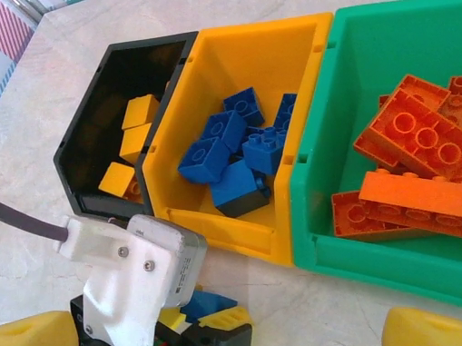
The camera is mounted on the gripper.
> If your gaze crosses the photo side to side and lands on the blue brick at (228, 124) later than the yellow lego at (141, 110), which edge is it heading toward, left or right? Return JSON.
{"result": "right"}
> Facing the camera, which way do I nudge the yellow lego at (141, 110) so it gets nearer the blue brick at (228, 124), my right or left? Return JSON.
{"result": "left"}
